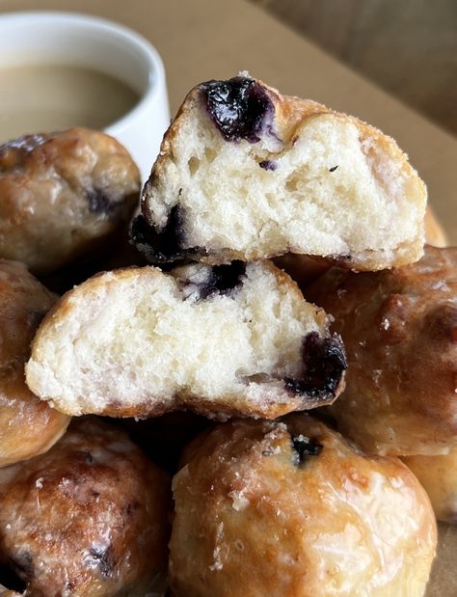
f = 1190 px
**Question:** Width across the blueberry piece at pixel column 239, row 108, please.
**Answer:** 0.4 inches

